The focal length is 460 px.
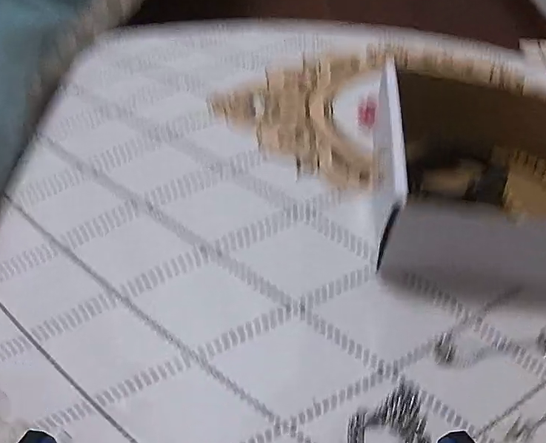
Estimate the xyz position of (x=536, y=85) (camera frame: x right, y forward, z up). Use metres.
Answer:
(0.262, 0.389, 0.147)

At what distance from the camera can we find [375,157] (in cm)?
32.0

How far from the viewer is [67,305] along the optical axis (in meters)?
0.259

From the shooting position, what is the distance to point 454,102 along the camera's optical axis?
11.35 inches

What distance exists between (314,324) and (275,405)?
51 millimetres

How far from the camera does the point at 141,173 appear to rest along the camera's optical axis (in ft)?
1.045

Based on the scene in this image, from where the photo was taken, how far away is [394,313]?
0.831ft

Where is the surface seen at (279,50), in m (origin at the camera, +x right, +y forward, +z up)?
(0.008, 0.405, 0.161)

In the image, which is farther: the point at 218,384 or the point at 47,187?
the point at 47,187

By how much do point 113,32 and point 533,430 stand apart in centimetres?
59.5

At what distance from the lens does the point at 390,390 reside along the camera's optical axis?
22.7 cm

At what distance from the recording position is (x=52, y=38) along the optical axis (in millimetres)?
391

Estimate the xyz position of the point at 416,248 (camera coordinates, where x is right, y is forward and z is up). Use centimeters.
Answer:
(7.6, 23.2, -1.3)

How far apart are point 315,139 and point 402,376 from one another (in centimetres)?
18.1

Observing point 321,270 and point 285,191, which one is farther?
point 285,191

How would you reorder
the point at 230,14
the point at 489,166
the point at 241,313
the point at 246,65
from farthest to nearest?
the point at 230,14
the point at 246,65
the point at 489,166
the point at 241,313

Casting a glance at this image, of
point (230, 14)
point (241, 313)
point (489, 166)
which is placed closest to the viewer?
point (241, 313)

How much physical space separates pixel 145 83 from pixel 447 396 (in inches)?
13.41

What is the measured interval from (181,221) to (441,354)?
181 mm

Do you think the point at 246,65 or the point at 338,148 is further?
the point at 246,65

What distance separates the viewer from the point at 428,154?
0.971 ft

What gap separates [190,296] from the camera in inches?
10.26

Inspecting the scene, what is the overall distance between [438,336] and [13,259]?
281 millimetres
